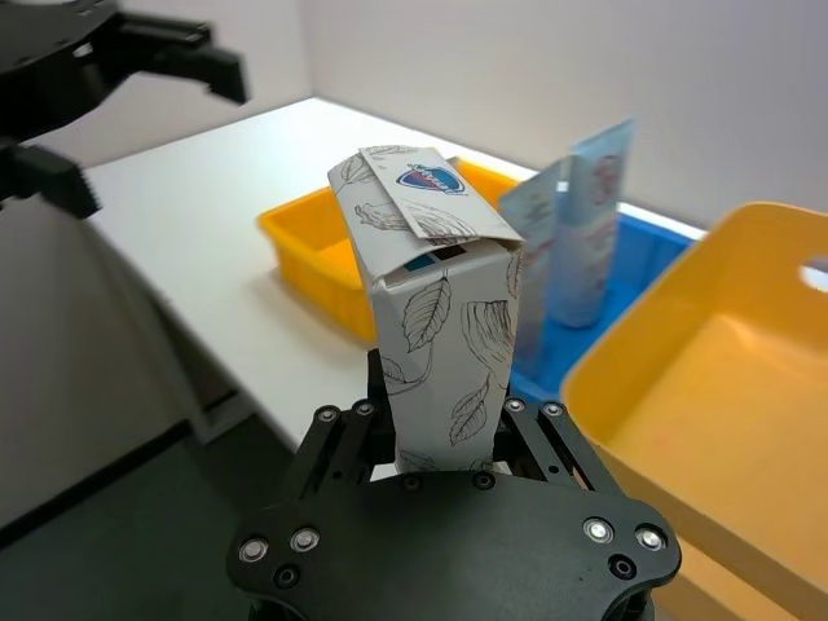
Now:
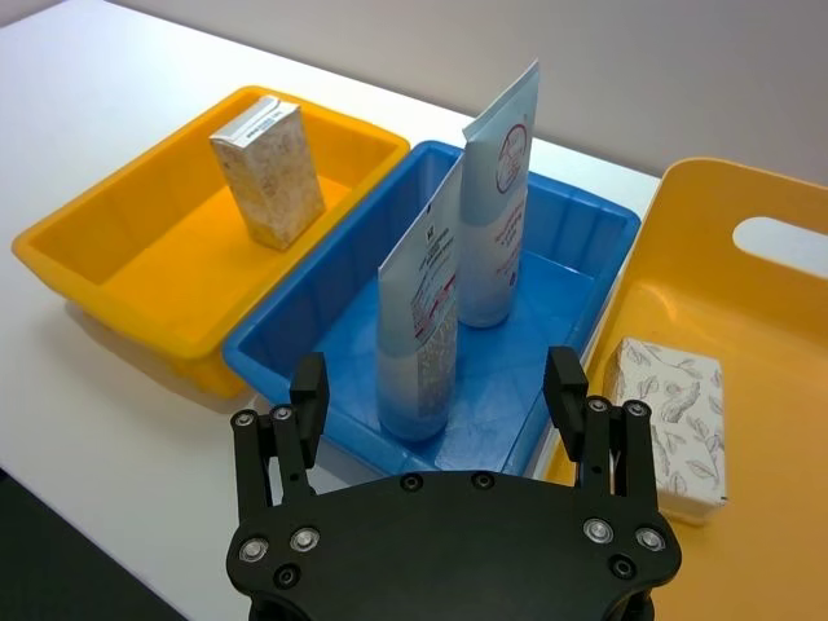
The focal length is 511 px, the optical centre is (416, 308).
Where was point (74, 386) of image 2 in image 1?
[266, 321]
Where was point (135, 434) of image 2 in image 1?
[301, 355]
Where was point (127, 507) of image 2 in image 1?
[288, 397]
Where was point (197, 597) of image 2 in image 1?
hidden
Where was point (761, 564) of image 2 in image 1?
[799, 539]
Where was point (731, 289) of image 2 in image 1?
[802, 325]
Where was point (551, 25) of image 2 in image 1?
[662, 118]
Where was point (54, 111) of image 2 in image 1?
[282, 161]
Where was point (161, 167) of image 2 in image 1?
hidden
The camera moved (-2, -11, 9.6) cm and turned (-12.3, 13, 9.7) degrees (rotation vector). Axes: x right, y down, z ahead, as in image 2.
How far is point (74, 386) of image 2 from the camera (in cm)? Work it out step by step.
In image 1: (266, 321)
Lens distortion: small
Corrected for the turn = (266, 321) rotated by (12.3, -13, -9.7) degrees = (121, 245)
Parallax in y = 245 - 386 = -141 px
Pixels from centre = 245 - 308 = -63 px
Depth = (focal length * move down - pixels from centre * move ahead) / parallax = (511 * (-11) - (-63) * 9.6) / (-141) = (-5621 - (-604.8)) / (-141) = -5016.2 / (-141) = 35.6 cm
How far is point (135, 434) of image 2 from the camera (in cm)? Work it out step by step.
In image 1: (301, 355)
Lens distortion: small
Corrected for the turn = (301, 355) rotated by (12.3, -13, -9.7) degrees = (172, 275)
Parallax in y = 275 - 434 = -159 px
Pixels from centre = 275 - 308 = -33 px
Depth = (focal length * move down - pixels from centre * move ahead) / parallax = (511 * (-11) - (-33) * 9.6) / (-159) = (-5621 - (-316.8)) / (-159) = -5304.2 / (-159) = 33.4 cm
